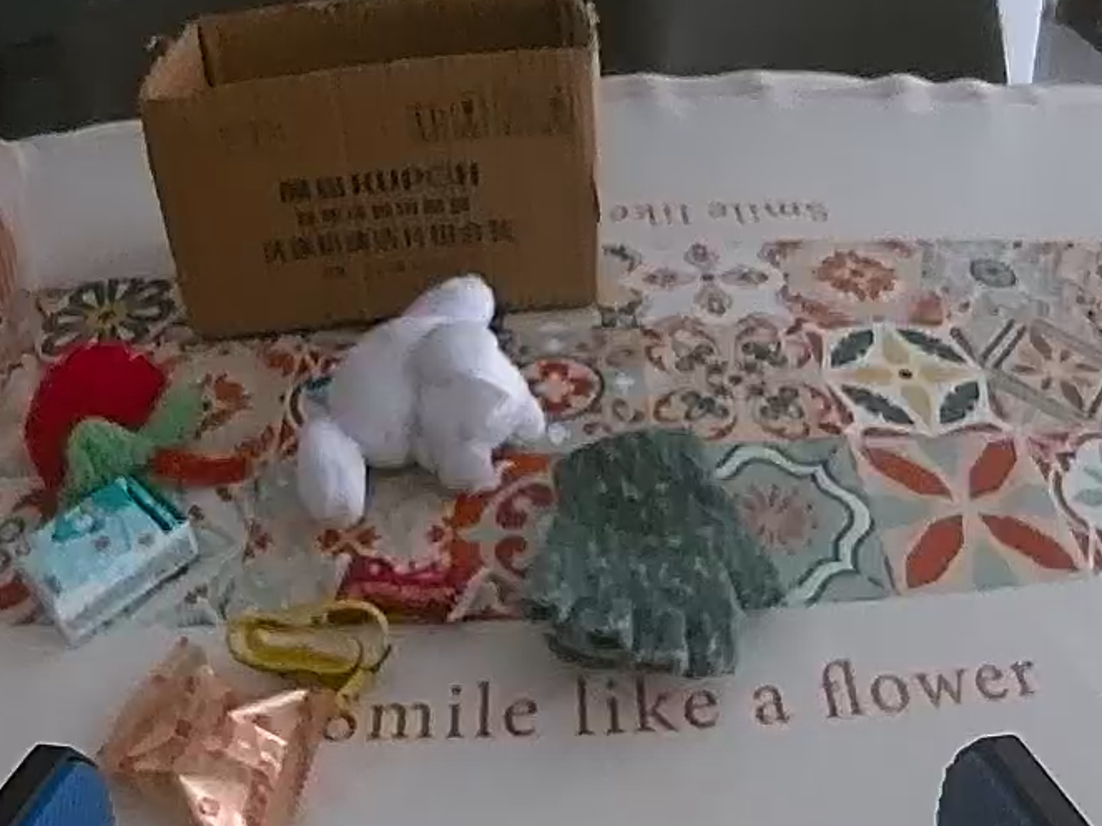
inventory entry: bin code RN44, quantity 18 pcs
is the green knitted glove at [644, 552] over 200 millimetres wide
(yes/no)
No.
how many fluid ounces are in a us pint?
16 us fluid ounces
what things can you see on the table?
there's a cardboard box, a white plush toy, a green fuzzy glove, a red and green soft item, a teal and white pack, a yellow looped strap and a shiny orange-pink packet.
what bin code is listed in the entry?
the bin code listed is RN44.
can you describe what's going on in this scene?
a bunch of small soft and packaged items are spread out on a table with a patterned, flower-themed cover. an open cardboard box stands behind them, and two dark and blue gripper tips show at the bottom corners.
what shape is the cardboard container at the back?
it's a rectangular box with an open top.
